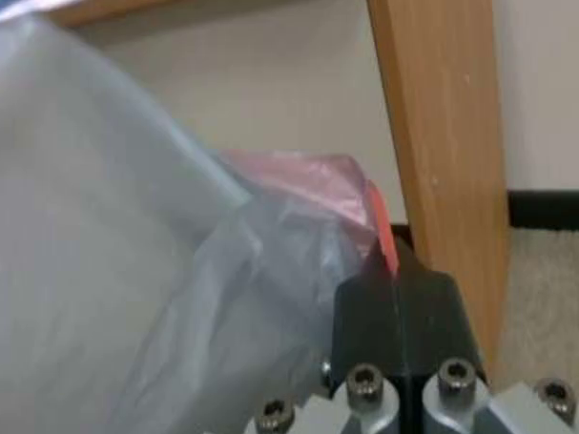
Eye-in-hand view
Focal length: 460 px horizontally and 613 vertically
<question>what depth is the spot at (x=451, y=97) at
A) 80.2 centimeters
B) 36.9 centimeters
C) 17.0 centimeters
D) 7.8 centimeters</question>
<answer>B)</answer>
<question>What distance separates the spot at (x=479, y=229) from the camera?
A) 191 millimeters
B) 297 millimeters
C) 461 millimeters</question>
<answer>C)</answer>
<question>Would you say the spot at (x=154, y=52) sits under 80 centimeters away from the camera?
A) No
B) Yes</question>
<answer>B)</answer>
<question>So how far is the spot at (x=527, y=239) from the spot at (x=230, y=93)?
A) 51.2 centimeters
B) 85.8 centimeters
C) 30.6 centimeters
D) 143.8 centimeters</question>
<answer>A)</answer>
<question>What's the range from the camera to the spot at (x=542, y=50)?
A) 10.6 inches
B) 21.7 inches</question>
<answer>B)</answer>
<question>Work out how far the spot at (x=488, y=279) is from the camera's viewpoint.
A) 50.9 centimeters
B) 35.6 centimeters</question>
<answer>A)</answer>
